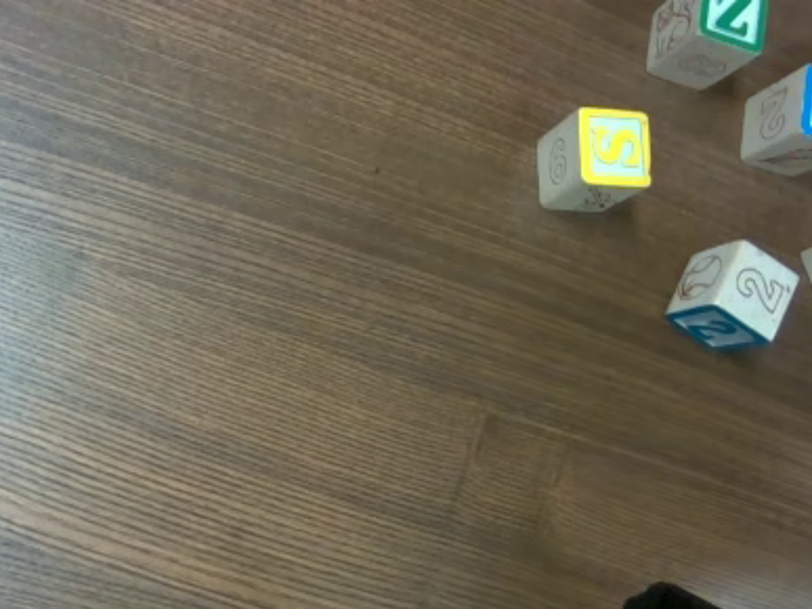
Q: What gripper opening do I need for the yellow-faced cube at <594, 156>?
A: Approximately 0.041 m
Q: Report the depth value at the blue-faced cube at <735, 290>.
A: Approximately 0.260 m
Q: What's the depth to the yellow-faced cube at <594, 156>?
A: Approximately 0.252 m
